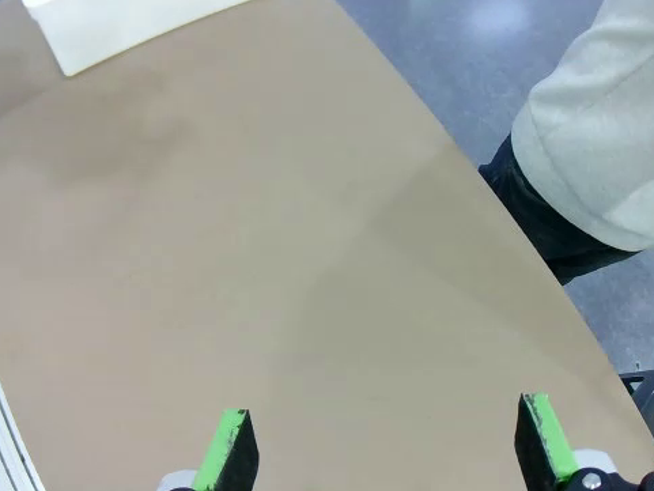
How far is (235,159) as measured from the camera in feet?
1.817

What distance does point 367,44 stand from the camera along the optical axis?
2.129 feet

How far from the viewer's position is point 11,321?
1.499ft

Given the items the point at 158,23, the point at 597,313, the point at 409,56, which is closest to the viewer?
the point at 158,23

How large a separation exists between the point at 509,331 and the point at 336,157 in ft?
0.908

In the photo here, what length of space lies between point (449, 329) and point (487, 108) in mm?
1637

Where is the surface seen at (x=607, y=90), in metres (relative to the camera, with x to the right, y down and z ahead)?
(0.320, -0.181, 0.484)

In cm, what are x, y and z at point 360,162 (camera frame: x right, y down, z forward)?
(3.9, -9.6, 56.7)

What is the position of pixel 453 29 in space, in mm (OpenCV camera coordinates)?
(578, -1007, 2091)

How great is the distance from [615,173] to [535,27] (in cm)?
205.8

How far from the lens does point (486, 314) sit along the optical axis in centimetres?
50.8

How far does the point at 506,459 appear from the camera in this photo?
0.449 metres

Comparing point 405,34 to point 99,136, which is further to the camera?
point 405,34

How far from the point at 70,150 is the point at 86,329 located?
22.8 centimetres

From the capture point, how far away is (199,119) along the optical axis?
0.573m

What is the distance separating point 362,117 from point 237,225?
0.207 meters

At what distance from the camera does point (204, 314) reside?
481 mm

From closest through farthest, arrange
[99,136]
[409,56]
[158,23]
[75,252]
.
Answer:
[75,252] < [99,136] < [158,23] < [409,56]

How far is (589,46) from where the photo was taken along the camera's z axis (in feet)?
1.629

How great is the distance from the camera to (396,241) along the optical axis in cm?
53.2

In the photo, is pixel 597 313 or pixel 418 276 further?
pixel 597 313

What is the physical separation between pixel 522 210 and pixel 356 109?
0.309m

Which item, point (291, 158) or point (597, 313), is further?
point (597, 313)
